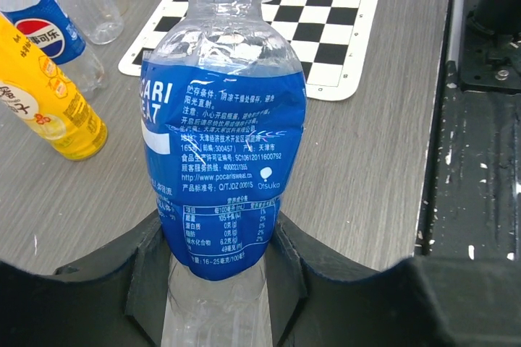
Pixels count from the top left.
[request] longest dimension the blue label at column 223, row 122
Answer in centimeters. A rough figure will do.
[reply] approx. 7 cm
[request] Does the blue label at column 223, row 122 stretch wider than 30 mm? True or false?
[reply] true
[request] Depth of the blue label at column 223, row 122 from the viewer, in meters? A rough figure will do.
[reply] approx. 0.09 m
